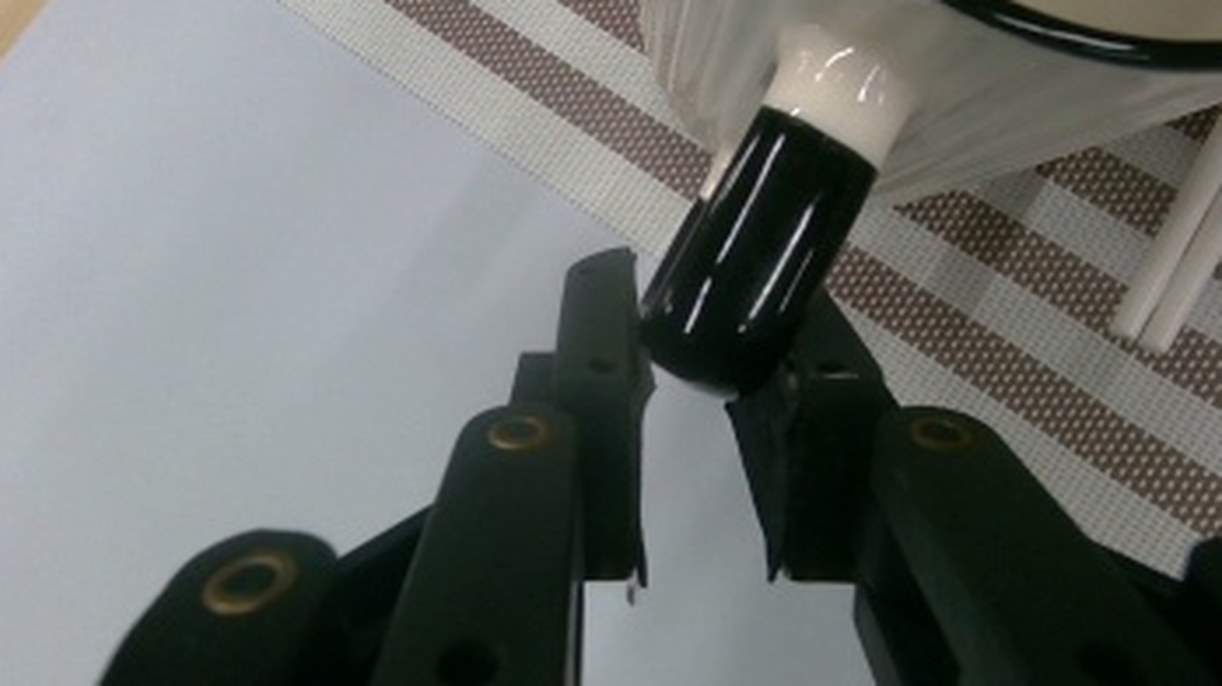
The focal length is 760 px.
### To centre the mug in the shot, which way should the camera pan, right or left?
Right.

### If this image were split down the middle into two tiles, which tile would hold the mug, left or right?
Right.

